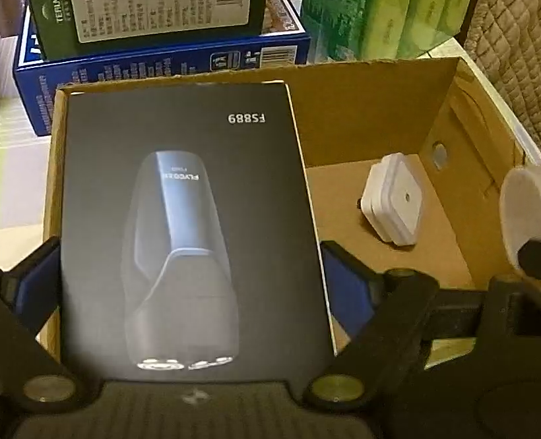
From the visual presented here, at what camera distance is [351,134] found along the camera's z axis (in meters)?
0.437

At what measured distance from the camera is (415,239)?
1.369 feet

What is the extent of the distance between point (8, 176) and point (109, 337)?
1.196ft

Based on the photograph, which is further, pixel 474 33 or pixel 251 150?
pixel 474 33

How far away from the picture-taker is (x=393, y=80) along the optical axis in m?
0.388

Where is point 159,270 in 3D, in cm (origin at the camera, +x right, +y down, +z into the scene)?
(-3.0, 1.4, 13.2)

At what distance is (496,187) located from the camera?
37.1 centimetres

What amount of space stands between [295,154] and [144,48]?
0.300 m

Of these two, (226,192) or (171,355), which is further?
(226,192)

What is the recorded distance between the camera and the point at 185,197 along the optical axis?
142mm

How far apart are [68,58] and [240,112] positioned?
0.298 m

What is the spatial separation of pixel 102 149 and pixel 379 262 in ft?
1.047

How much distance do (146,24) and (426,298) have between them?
36.3 centimetres

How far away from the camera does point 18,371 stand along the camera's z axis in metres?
0.064

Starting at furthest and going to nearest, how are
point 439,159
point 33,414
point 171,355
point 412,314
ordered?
point 439,159
point 171,355
point 412,314
point 33,414

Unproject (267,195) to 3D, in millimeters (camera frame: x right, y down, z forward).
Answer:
(-1, -7, 149)

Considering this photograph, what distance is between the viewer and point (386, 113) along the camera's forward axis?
422 millimetres

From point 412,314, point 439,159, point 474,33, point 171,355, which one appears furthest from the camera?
point 474,33

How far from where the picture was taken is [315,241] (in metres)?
0.146

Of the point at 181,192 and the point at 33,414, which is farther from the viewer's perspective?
the point at 181,192

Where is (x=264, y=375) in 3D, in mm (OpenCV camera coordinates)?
(-1, 43, 129)

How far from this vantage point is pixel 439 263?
1.406 feet

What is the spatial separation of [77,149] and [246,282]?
0.219ft
